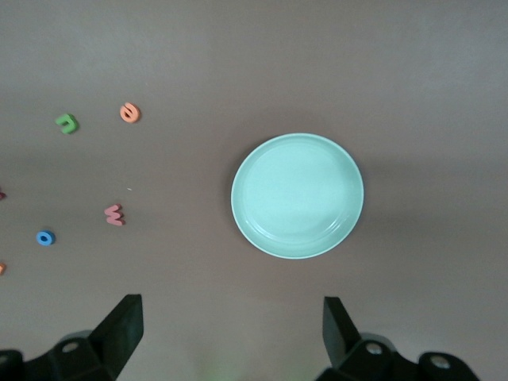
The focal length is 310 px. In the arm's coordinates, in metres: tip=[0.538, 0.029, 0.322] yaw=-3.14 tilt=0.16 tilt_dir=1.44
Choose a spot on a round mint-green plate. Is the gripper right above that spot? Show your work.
Round mint-green plate: at (297, 192)
Where the gripper would land: (250, 175)
Error right in the image ≈ 0.072 m
Error up in the image ≈ -0.028 m
Image right, in the arm's axes = (cos(yaw), sin(yaw)) = (cos(-3.14), sin(-3.14)) = (-1.000, -0.002)
Image up, in the arm's axes = (-sin(yaw), cos(yaw)) = (0.002, -1.000)
Move = error right × image right + error up × image up = 0.072 × (-1.000, -0.002) + (-0.028) × (0.002, -1.000) = (-0.072, 0.028) m
Goal = tip + move = (0.538, 0.029) + (-0.072, 0.028) = (0.466, 0.057) m
Length of the move = √((-0.072)² + 0.028²) = 0.077 m
Lined up (within 0.02 m)? 0.077 ≥ 0.02, so no
